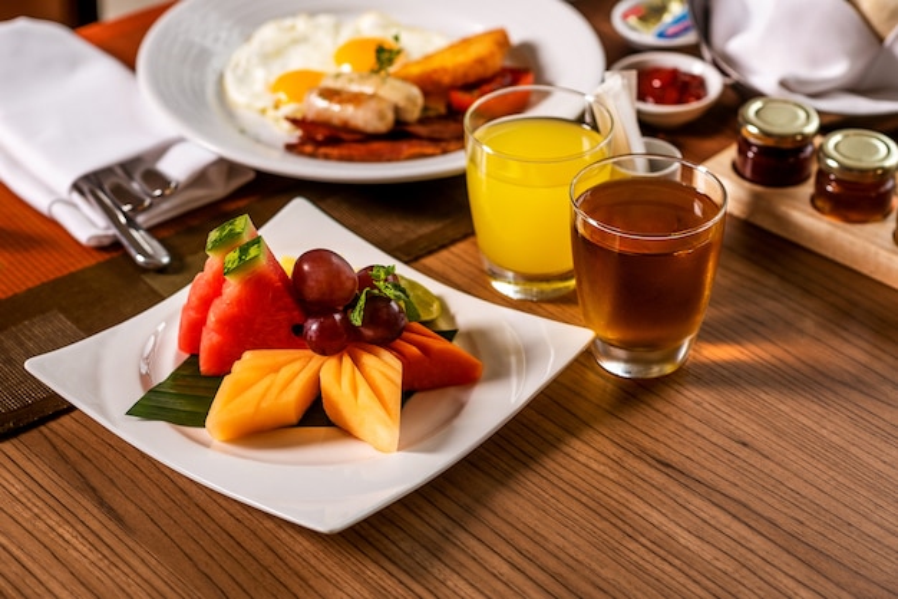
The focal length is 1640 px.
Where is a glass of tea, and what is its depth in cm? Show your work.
Position in the image: (644, 257)
Opposite edges: (639, 375), (650, 157)
Span in the image = sqrt((650 - 639)^2 + (375 - 157)^2) = 218 px
Real span ≈ 9.9 cm
Distance from the camera = focal length * real span / span in the image = 1640 * 9.9 / 218 = 74.5 cm
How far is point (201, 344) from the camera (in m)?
0.73
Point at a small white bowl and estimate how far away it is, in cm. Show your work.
Position in the image: (673, 109)
Opposite edges: (611, 65), (716, 101)
Span in the image = sqrt((716 - 611)^2 + (101 - 65)^2) = 111 px
Real span ≈ 6.4 cm
Distance from the camera = focal length * real span / span in the image = 1640 * 6.4 / 111 = 94.6 cm
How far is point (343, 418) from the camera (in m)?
0.70
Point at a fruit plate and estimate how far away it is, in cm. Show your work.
Position in the image: (319, 453)
Opposite edges: (35, 375), (585, 345)
Span in the image = sqrt((585 - 35)^2 + (375 - 345)^2) = 551 px
Real span ≈ 24.0 cm
Distance from the camera = focal length * real span / span in the image = 1640 * 24.0 / 551 = 71.4 cm
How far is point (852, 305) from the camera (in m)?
0.80
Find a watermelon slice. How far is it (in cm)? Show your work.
Position in the image: (250, 309)
Opposite edges: (218, 375), (273, 253)
Span in the image = sqrt((273 - 218)^2 + (375 - 253)^2) = 134 px
Real span ≈ 5.9 cm
Distance from the camera = focal length * real span / span in the image = 1640 * 5.9 / 134 = 72.2 cm
